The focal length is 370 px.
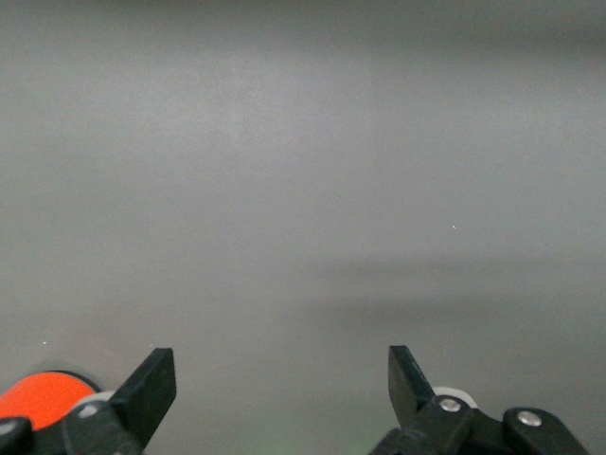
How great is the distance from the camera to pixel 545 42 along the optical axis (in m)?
0.545

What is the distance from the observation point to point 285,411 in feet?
2.132

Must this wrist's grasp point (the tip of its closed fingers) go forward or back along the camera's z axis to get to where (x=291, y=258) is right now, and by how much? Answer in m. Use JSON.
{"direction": "forward", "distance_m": 0.439}

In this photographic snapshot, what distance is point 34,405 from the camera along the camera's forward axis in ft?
1.915

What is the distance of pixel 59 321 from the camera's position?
622 millimetres

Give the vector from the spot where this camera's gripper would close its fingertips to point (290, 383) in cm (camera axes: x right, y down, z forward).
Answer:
(-1.7, 20.3, 47.6)

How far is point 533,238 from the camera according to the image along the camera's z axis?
23.44 inches

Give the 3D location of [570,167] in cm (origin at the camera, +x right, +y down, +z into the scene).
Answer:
(41.9, -10.2, 57.6)

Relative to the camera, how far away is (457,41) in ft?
1.788

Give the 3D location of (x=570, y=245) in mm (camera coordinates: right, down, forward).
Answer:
(434, 22, 597)

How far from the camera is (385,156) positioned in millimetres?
575

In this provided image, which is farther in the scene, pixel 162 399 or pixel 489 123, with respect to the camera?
pixel 489 123

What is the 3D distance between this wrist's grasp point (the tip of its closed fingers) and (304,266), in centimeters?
44.1

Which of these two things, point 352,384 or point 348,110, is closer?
point 348,110

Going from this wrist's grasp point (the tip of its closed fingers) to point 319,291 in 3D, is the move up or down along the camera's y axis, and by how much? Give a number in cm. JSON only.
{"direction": "down", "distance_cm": 3.7}

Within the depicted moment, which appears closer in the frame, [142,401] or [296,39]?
[142,401]

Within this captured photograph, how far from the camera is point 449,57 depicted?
1.801ft

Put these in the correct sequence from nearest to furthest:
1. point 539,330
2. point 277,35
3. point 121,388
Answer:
point 121,388 < point 277,35 < point 539,330

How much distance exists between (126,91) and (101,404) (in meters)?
0.565

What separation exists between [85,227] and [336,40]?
1.622 feet

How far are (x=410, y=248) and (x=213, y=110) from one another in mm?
381

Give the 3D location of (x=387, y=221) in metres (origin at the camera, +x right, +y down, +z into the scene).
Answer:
(0.132, -0.017, 0.592)

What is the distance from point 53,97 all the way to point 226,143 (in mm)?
275

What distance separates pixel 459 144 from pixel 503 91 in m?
0.101

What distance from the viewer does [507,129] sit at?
0.567 m

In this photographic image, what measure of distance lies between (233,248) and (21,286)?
14.42 inches

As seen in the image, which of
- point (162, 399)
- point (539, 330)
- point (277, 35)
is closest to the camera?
point (162, 399)
